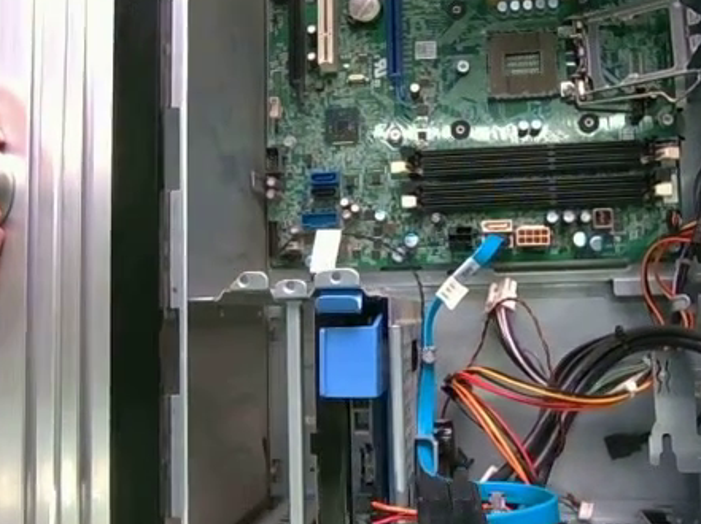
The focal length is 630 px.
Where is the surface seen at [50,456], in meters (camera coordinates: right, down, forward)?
(-0.199, 0.129, 0.432)

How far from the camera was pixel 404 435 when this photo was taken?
0.787 feet

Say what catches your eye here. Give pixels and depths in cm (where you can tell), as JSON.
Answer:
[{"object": "green motherboard", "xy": [485, 65], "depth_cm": 37.0}, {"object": "thin blue flat cable", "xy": [429, 331]}]

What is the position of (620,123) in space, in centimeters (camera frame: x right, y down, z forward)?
(15.6, -8.1, 35.1)

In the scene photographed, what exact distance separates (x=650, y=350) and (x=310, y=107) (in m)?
0.240

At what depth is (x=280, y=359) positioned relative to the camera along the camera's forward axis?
40.0cm

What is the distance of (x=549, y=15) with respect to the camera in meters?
0.363

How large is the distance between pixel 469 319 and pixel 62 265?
276mm

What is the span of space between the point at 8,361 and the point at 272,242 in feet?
0.684

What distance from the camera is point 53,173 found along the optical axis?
1.467 feet

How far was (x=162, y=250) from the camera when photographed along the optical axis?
0.237 meters

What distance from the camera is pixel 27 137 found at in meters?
0.452

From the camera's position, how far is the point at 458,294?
0.310m

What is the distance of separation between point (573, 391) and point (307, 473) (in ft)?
0.476

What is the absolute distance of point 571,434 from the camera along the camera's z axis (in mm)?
358

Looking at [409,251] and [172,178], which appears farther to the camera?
[409,251]

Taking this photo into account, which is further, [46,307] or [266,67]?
[46,307]

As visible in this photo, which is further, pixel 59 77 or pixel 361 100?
pixel 59 77
